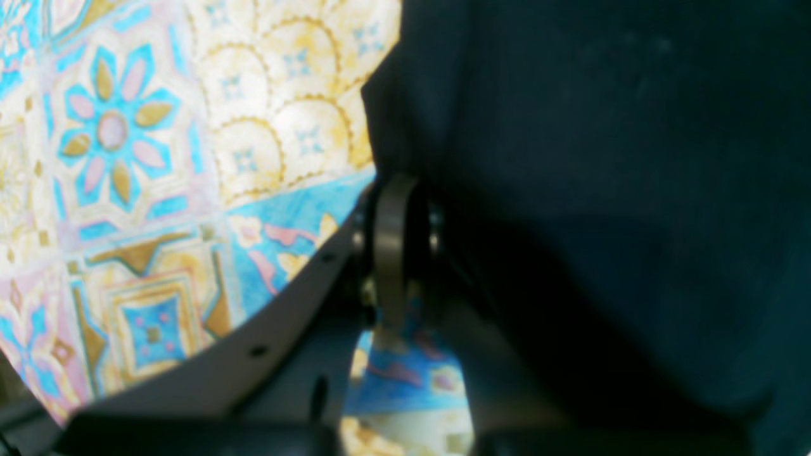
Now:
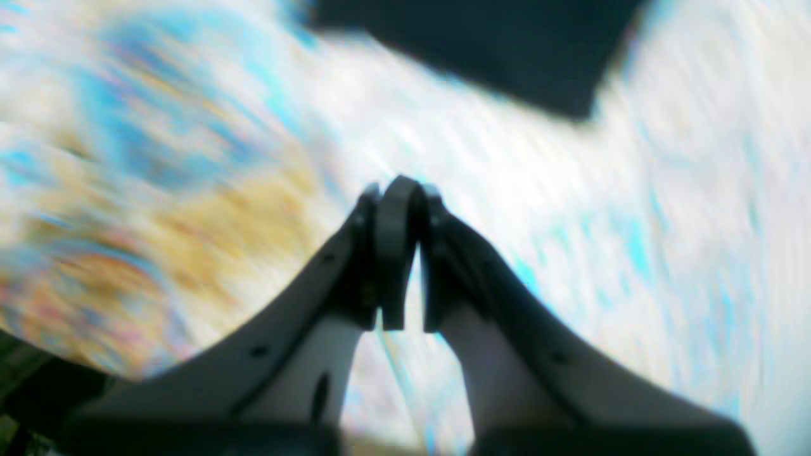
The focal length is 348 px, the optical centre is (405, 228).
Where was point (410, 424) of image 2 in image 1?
out of view
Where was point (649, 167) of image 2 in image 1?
out of view
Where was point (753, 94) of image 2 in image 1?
out of view
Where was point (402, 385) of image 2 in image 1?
out of view
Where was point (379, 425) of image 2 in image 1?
out of view
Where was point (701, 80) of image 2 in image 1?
out of view
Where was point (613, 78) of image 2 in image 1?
out of view
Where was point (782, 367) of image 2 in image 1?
out of view
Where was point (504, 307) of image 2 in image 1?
on the gripper
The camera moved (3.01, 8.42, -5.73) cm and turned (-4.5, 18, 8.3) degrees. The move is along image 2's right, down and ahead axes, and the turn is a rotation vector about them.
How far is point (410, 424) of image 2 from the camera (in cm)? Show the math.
In image 1: out of view, so can't triangulate
Depth: about 22.2 cm
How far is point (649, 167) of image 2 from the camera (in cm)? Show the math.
In image 1: out of view, so can't triangulate
Depth: about 20.7 cm
